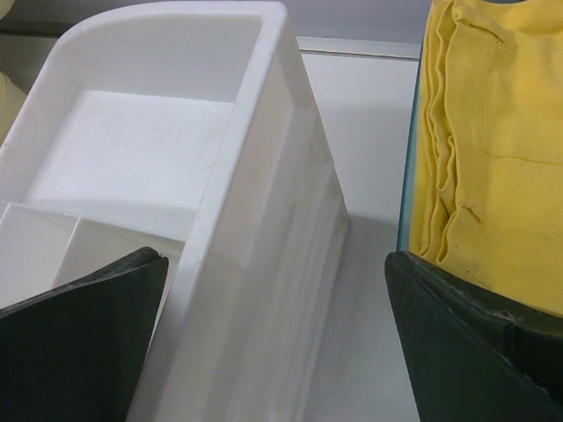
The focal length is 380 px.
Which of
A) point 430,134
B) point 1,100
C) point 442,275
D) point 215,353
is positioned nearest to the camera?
point 442,275

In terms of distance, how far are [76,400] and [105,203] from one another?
143 millimetres

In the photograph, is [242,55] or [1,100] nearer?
[242,55]

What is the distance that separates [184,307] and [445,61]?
0.27 m

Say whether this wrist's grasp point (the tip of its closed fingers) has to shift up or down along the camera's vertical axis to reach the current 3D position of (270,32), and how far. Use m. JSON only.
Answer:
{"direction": "up", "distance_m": 0.091}

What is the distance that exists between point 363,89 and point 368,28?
7.7 centimetres

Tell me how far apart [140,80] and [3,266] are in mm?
129

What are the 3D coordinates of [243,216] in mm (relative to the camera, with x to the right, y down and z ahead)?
(-16, 2, 157)

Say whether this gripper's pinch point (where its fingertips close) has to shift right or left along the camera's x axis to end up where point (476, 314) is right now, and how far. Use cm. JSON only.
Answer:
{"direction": "right", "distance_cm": 4.5}

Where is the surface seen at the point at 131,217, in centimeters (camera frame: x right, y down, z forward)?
(-8.1, 0.4, 20.6)

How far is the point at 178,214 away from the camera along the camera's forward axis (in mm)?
198

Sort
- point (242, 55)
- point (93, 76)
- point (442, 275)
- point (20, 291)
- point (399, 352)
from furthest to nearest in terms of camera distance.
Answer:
1. point (399, 352)
2. point (93, 76)
3. point (20, 291)
4. point (242, 55)
5. point (442, 275)

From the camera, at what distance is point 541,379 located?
2.43 inches

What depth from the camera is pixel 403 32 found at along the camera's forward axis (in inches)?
17.16

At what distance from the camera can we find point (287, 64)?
169mm

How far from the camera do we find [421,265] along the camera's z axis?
0.12m

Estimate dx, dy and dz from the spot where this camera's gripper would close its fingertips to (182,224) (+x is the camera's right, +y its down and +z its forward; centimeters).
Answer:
(-4.8, -1.1, 4.7)

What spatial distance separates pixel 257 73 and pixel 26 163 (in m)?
0.16

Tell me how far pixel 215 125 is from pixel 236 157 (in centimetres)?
8.2

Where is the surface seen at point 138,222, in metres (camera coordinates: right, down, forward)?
(-0.077, 0.006, 0.204)

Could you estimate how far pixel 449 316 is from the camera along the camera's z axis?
96 mm

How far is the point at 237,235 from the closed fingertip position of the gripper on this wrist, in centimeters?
1.8

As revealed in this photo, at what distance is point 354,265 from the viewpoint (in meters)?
0.37

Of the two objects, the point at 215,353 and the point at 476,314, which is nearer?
the point at 476,314

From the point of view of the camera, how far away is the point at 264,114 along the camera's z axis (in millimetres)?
157

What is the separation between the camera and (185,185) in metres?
0.21

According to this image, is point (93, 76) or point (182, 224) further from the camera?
point (93, 76)
